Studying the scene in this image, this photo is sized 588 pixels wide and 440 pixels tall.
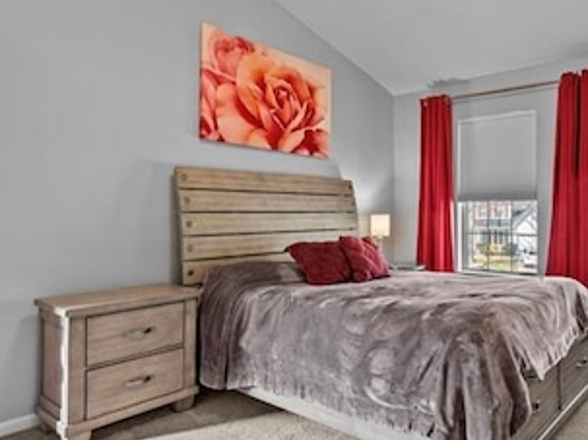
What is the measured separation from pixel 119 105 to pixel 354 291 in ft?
6.38

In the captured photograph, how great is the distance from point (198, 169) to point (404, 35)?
212 cm

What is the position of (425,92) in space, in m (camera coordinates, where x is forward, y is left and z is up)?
(5.05, -1.43, 1.36)

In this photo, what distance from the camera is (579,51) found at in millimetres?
3706

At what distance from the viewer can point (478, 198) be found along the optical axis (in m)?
4.62

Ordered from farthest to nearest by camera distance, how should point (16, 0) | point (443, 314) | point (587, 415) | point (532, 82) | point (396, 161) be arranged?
point (396, 161) > point (532, 82) > point (16, 0) > point (587, 415) > point (443, 314)

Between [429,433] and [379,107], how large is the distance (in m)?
3.83

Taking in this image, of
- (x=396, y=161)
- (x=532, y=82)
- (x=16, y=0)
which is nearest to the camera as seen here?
(x=16, y=0)

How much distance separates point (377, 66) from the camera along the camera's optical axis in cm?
491

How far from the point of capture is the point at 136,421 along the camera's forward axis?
315 centimetres

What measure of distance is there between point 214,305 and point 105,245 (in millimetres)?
777

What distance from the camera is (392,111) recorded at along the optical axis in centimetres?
539

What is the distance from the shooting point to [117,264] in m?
3.51

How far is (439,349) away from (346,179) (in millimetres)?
3006

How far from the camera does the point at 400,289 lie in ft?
9.60

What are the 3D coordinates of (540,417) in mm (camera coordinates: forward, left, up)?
(2255, -1235, -993)

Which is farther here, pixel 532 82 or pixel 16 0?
pixel 532 82

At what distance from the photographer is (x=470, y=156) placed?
15.3 feet

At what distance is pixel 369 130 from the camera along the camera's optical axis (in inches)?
201

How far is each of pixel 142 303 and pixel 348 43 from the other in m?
3.02

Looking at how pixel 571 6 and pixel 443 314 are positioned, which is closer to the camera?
pixel 443 314

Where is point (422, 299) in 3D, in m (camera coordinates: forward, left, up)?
(2.53, -0.70, -0.42)

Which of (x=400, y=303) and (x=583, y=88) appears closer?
(x=400, y=303)
